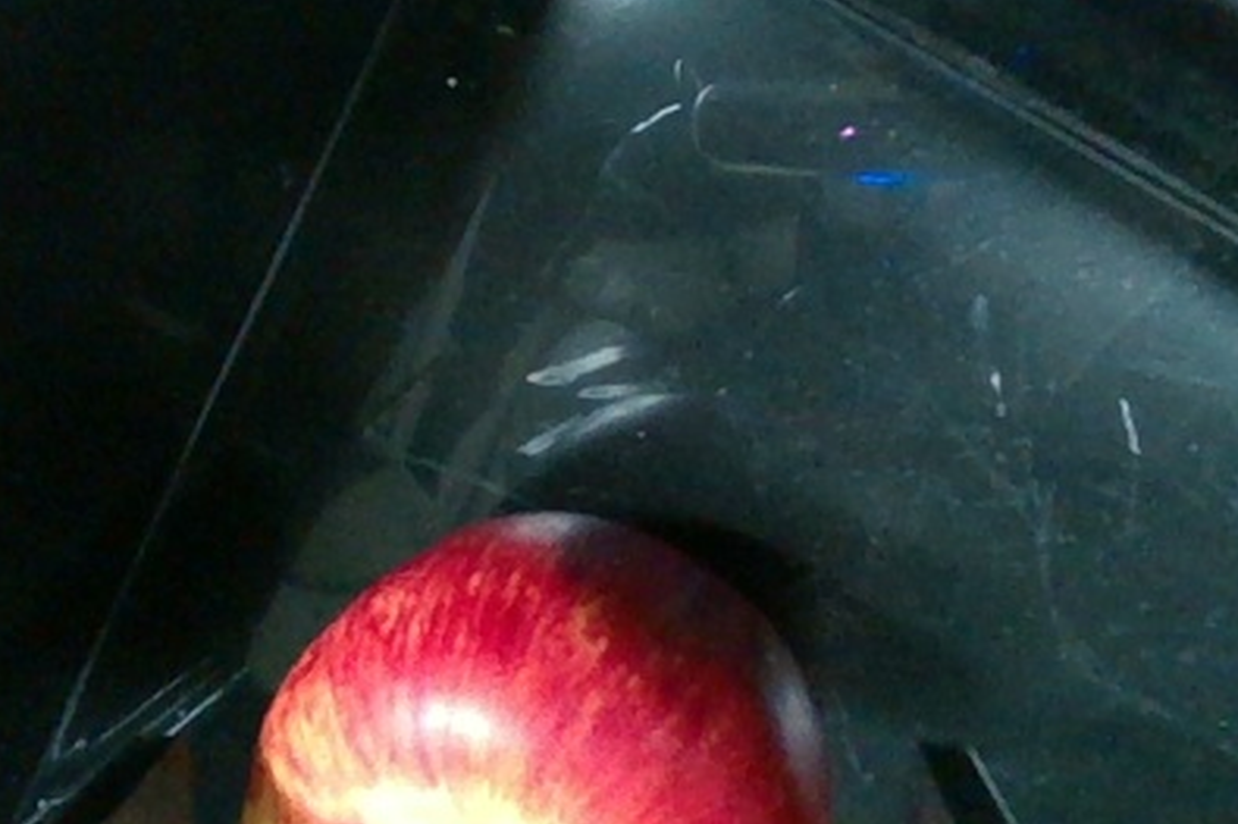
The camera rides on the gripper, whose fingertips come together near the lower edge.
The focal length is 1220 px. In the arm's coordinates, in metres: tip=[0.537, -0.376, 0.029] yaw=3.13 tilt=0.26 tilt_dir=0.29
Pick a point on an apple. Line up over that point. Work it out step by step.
Apple: at (537, 809)
Going straight down, the gripper lands at: (548, 807)
Offset right in the picture: about 0.010 m
Offset up in the picture: about 0.019 m
Picture right, in the arm's axes = (cos(yaw), sin(yaw)) = (cos(3.13), sin(3.13)) = (-1.000, 0.012)
Picture up, in the arm's axes = (-sin(yaw), cos(yaw)) = (-0.012, -1.000)
Move = offset right * picture right + offset up * picture up = 0.010 * (-1.000, 0.012) + 0.019 * (-0.012, -1.000) = (-0.010, -0.019) m
Target = tip + move = (0.537, -0.376) + (-0.010, -0.019) = (0.527, -0.395) m
Distance to move = sqrt((-0.010)^2 + (-0.019)^2) = 0.021 m
Lined up to begin with (within 0.02 m)? 0.021 >= 0.02, so no
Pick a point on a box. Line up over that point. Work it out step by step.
Box: at (86, 148)
Going straight down, the gripper lands at: (548, 807)
Offset right in the picture: about -0.047 m
Offset up in the picture: about 0.088 m
Picture right, in the arm's axes = (cos(yaw), sin(yaw)) = (cos(3.13), sin(3.13)) = (-1.000, 0.012)
Picture up, in the arm's axes = (-sin(yaw), cos(yaw)) = (-0.012, -1.000)
Move = offset right * picture right + offset up * picture up = -0.047 * (-1.000, 0.012) + 0.088 * (-0.012, -1.000) = (0.046, -0.089) m
Target = tip + move = (0.537, -0.376) + (0.046, -0.089) = (0.583, -0.465) m
Distance to move = sqrt(0.046^2 + (-0.089)^2) = 0.100 m
Lined up to begin with (within 0.02 m)? 0.100 >= 0.02, so no
